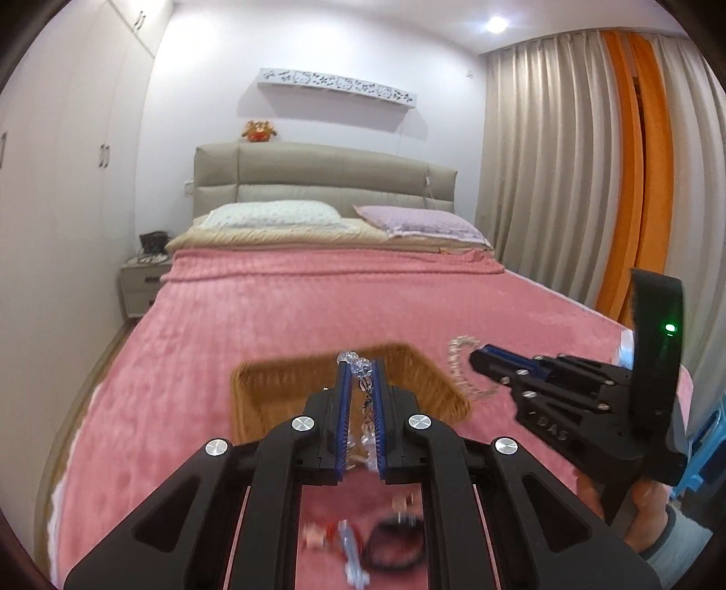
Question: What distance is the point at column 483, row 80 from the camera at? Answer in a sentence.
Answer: The point at column 483, row 80 has a depth from the camera of 190.2 centimetres.

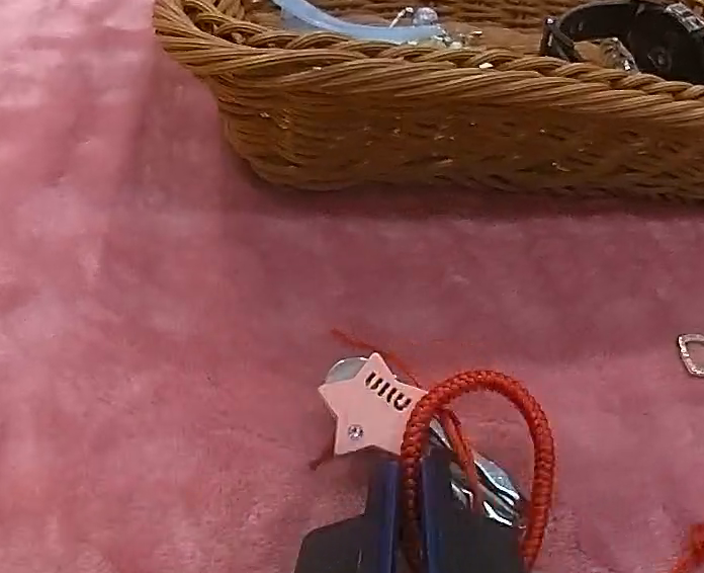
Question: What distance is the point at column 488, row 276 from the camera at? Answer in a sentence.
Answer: The point at column 488, row 276 has a depth from the camera of 17.7 centimetres.

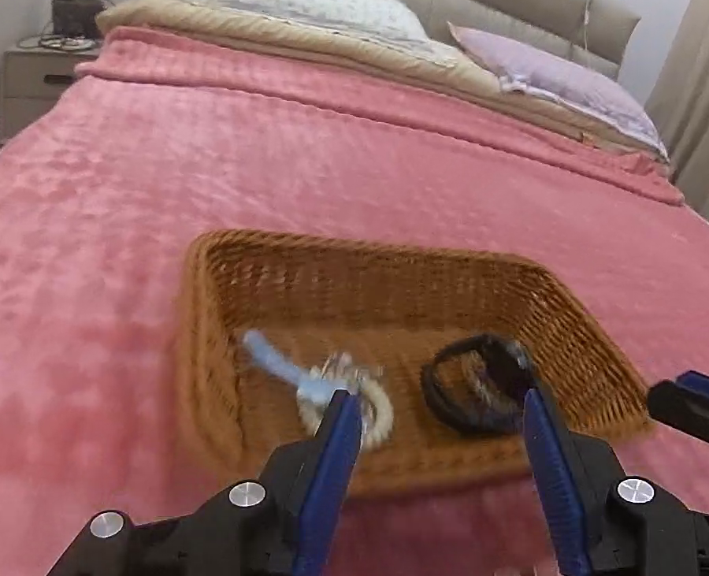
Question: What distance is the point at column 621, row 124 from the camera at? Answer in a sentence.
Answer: The point at column 621, row 124 has a depth from the camera of 129.9 centimetres.

